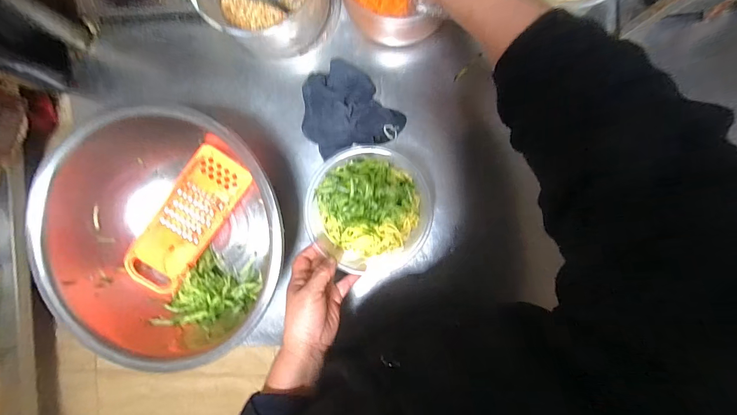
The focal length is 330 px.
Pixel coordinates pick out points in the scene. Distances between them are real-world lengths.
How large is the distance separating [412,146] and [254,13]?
304 millimetres

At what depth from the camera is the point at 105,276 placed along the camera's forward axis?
491 mm

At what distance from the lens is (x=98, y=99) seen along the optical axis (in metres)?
0.549

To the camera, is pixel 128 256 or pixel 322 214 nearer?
pixel 322 214

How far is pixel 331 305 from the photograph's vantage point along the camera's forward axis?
0.414 metres

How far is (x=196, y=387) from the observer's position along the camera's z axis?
151.9 centimetres

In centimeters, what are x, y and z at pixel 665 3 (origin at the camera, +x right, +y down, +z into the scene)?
(34.0, -23.4, 37.3)

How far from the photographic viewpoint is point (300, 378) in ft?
1.171

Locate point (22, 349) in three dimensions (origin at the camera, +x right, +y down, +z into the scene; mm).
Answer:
(-1437, 590, 1355)

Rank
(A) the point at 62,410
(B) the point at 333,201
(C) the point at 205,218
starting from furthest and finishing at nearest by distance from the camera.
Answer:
(A) the point at 62,410
(C) the point at 205,218
(B) the point at 333,201

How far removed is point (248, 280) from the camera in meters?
0.518

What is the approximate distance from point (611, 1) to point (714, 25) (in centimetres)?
15.8

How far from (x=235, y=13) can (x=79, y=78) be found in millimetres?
306

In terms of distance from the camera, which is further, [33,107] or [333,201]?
[33,107]

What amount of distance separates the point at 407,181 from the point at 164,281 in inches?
16.05

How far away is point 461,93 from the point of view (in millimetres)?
486

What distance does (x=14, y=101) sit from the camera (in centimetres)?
122.6

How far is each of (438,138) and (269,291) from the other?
31.8cm

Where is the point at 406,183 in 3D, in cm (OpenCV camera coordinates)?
(5.0, -3.2, 43.5)

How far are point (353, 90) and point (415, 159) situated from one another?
13.5cm

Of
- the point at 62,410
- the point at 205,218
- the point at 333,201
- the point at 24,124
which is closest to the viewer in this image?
the point at 333,201

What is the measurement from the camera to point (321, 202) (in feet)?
1.458

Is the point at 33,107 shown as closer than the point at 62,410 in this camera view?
Yes
